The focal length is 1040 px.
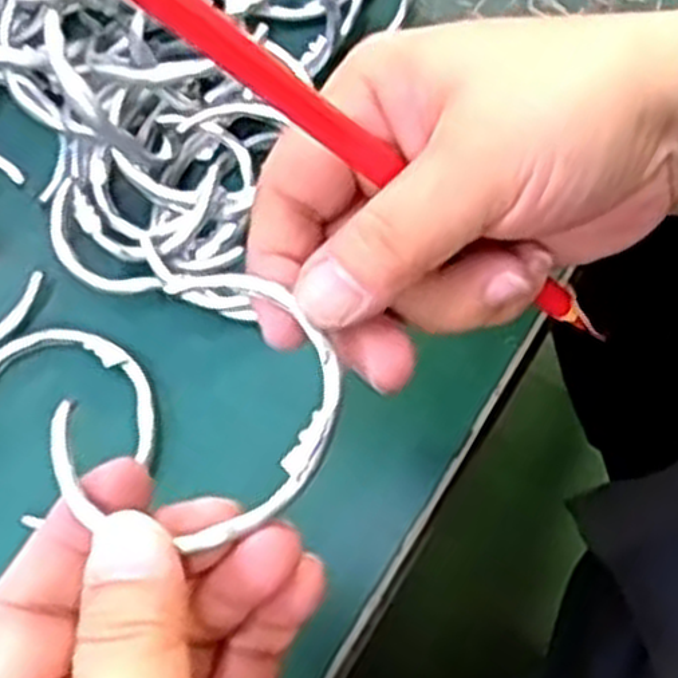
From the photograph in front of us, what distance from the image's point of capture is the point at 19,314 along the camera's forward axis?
14.42 inches

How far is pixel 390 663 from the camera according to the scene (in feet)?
3.07

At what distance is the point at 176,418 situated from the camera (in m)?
0.34

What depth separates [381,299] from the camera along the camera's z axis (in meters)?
0.24

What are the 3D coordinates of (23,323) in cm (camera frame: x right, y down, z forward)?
(-10.0, -0.6, 36.4)

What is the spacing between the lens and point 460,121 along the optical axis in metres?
0.23

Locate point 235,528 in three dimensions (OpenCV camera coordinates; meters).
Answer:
(-0.021, 0.041, 0.237)

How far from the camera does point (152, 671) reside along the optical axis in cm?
21.5

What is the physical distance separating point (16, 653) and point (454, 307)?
0.403 feet

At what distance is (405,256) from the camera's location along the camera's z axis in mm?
238

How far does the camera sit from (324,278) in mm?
246

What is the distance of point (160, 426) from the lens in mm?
342

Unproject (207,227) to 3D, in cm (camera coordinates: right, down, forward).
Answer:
(-4.1, -3.7, 35.0)

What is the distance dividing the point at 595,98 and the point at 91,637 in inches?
6.20
